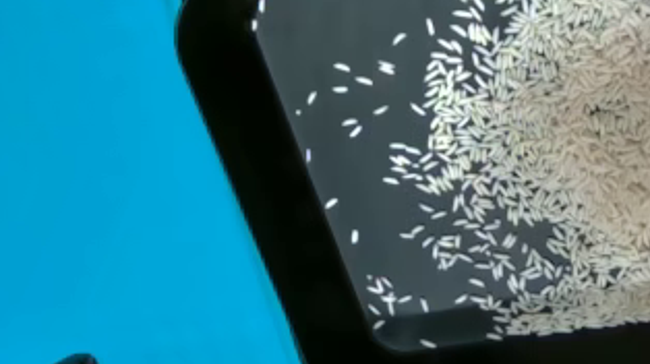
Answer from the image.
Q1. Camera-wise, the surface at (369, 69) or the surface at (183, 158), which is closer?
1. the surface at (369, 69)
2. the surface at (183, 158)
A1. 1

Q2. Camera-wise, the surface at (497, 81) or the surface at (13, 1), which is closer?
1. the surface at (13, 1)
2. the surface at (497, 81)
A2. 2

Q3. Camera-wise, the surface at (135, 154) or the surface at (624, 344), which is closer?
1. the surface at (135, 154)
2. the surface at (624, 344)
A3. 2

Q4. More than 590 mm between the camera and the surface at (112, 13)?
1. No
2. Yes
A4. 1

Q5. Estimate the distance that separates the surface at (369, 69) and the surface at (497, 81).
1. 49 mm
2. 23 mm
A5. 1

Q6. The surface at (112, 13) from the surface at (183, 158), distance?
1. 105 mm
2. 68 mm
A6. 2

